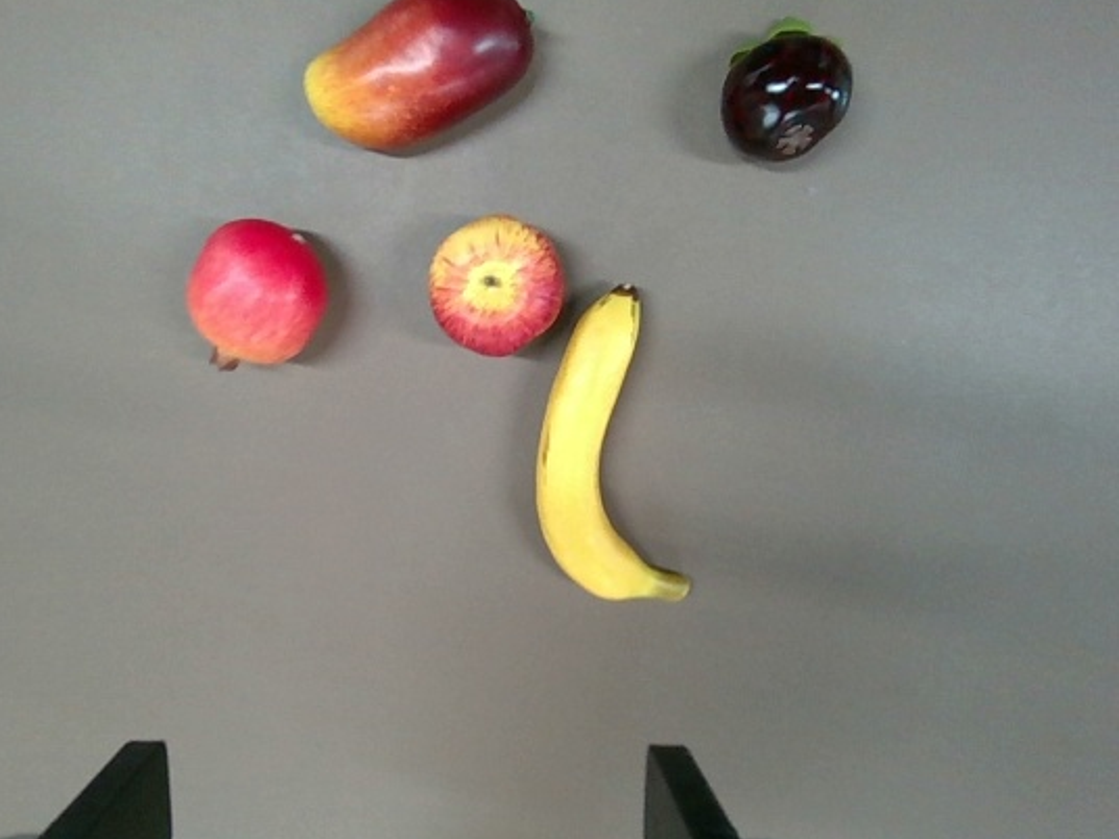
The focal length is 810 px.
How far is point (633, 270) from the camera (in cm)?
46.5
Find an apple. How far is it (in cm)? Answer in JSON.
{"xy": [495, 274], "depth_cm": 41.3}
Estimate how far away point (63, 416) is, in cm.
53.4
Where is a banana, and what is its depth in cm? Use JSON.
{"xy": [591, 554], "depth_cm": 47.6}
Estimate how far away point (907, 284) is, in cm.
44.8
